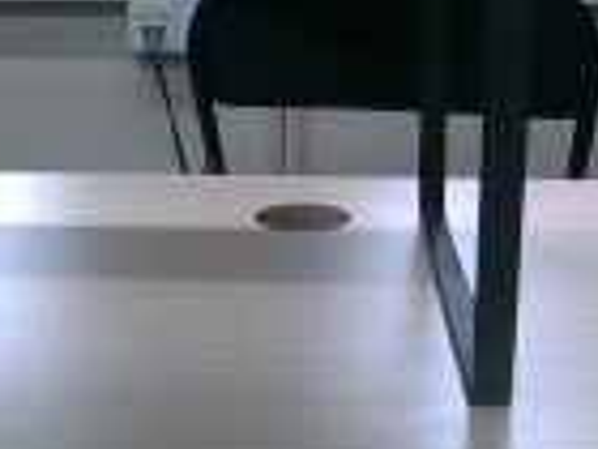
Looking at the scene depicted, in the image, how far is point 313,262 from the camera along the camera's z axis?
55.3 cm

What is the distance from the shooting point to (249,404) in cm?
37.6

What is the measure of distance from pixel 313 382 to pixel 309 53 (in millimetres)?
594

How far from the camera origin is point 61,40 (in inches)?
61.60

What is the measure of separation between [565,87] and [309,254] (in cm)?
49.5

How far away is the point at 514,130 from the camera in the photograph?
1.131 feet

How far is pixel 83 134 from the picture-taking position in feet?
5.29

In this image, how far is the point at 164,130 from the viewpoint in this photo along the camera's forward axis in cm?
160.7

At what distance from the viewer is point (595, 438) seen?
35.5cm

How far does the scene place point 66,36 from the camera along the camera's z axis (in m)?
1.56

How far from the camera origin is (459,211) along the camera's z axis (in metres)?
0.61

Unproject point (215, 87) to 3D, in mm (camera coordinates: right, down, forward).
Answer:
(-88, -143, 981)

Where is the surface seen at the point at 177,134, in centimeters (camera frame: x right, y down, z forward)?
(-21.0, -15.4, 160.6)

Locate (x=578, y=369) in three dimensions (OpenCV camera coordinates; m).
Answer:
(0.124, 0.065, 0.415)
